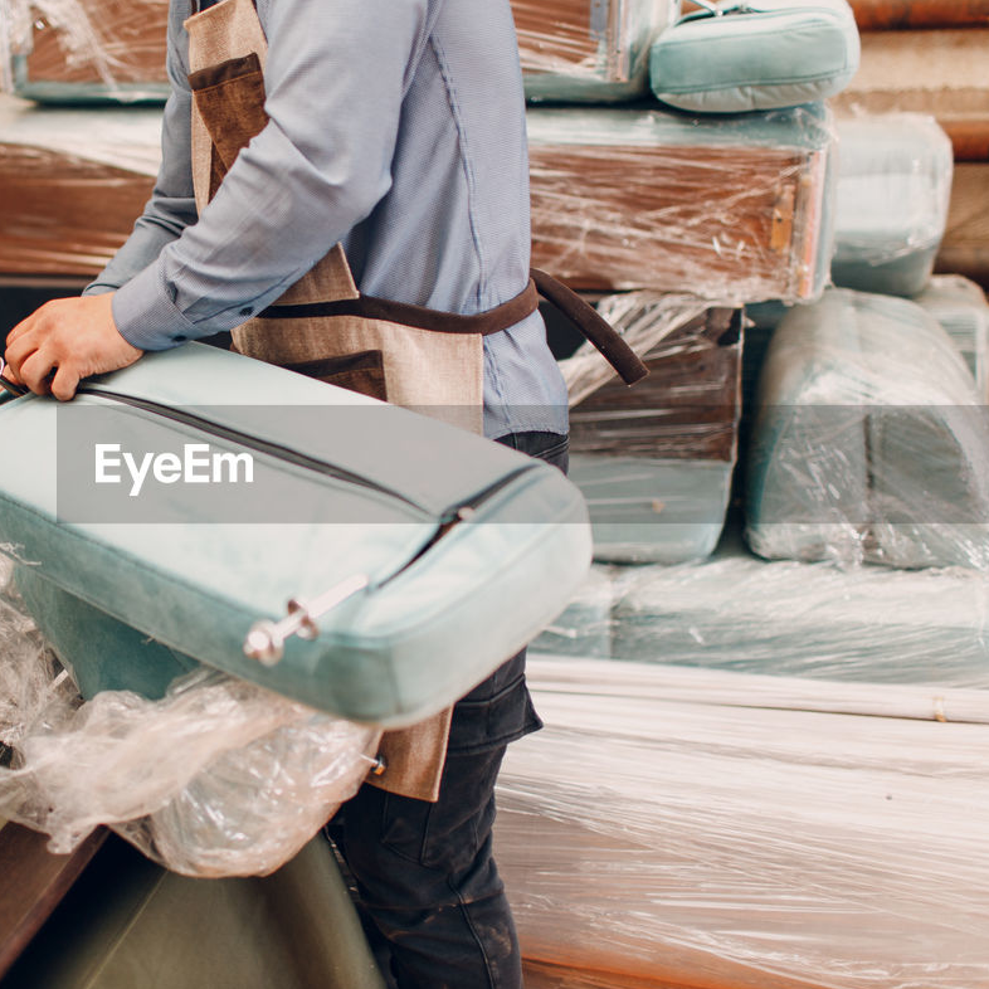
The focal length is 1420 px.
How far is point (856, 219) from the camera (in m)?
2.679
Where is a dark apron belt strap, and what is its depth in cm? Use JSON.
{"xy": [486, 318], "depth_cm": 137.5}
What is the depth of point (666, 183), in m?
2.365
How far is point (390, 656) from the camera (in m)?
0.993
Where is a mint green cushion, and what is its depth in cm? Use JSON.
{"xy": [305, 542], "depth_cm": 107.2}
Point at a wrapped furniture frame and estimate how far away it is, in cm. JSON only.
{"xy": [685, 200], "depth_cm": 236.5}
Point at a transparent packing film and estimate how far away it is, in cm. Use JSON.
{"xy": [103, 744], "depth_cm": 120.1}
